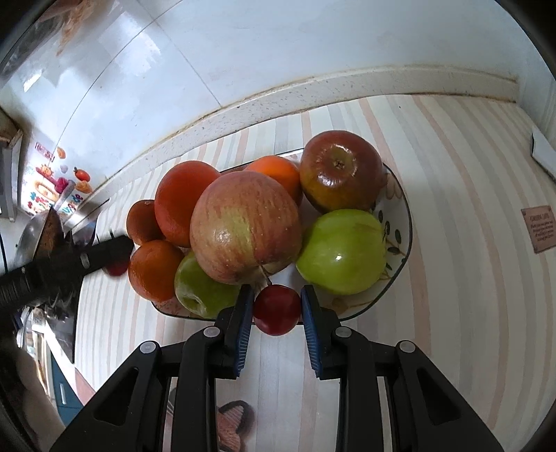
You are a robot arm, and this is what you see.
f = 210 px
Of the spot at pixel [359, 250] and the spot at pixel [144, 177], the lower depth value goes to the spot at pixel [359, 250].
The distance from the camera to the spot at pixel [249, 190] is 4.1 in.
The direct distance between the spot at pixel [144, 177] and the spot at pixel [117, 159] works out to 3.4 in.
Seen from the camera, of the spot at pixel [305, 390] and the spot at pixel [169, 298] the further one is the spot at pixel [169, 298].
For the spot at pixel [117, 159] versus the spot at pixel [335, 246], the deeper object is the spot at pixel [117, 159].
